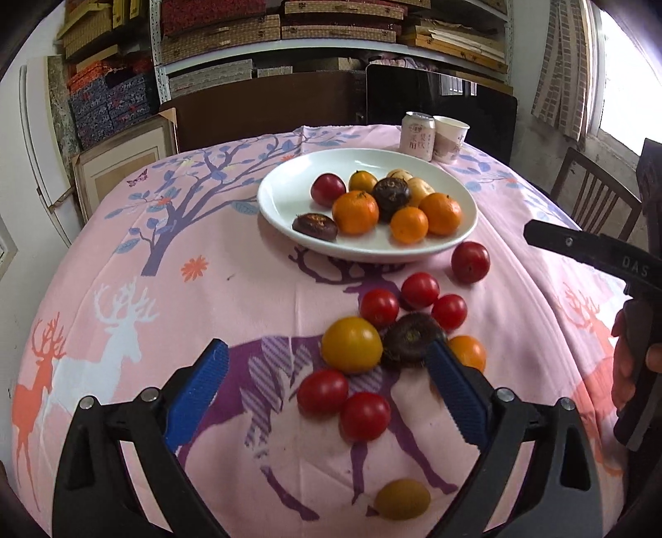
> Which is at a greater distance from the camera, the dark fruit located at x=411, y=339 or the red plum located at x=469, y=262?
It would be the red plum.
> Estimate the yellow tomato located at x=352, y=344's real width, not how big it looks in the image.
3.8 cm or so.
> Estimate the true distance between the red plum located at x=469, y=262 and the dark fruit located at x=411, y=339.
Roughly 10.1 cm.
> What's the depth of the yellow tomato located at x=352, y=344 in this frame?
Around 14.6 cm.
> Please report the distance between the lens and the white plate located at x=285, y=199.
29.4 cm from the camera.
